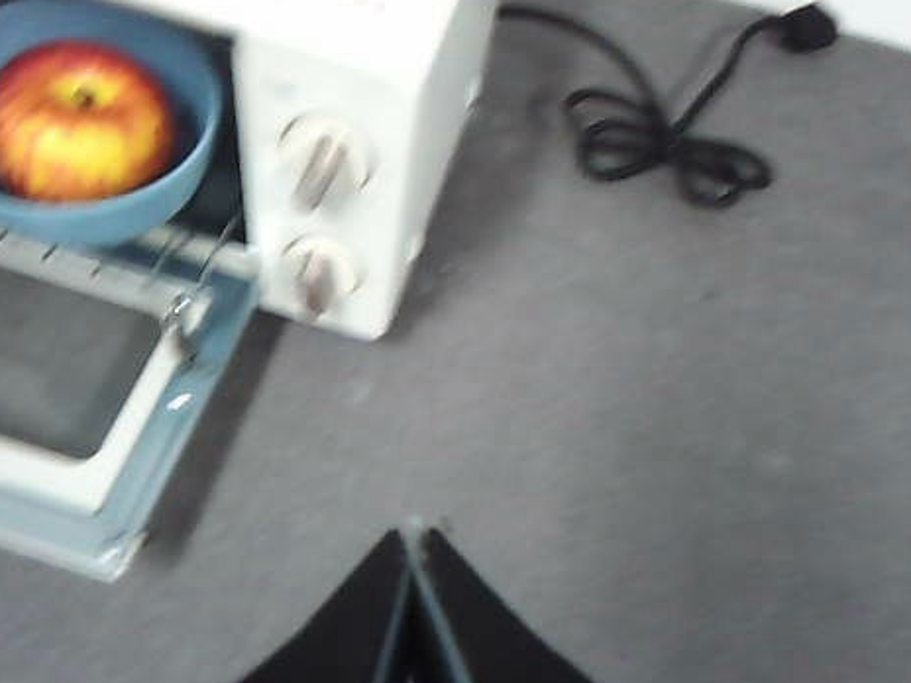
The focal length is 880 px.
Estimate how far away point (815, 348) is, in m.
0.53
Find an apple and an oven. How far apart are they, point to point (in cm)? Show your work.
Apple: pixel (77, 118), depth ≈ 35.7 cm
Oven: pixel (364, 12), depth ≈ 31.4 cm
Offset across the image ≈ 12.0 cm
Depth offset = 35.7 − 31.4 = 4.3 cm
Distance = √(offset across the image² + depth offset²) = √(12.0² + 4.3²) = 12.7 cm
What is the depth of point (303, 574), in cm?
42.3
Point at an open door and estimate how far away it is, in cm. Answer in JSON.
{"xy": [10, 464], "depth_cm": 39.5}
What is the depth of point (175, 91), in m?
0.38
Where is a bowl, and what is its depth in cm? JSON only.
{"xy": [156, 177], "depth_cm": 37.7}
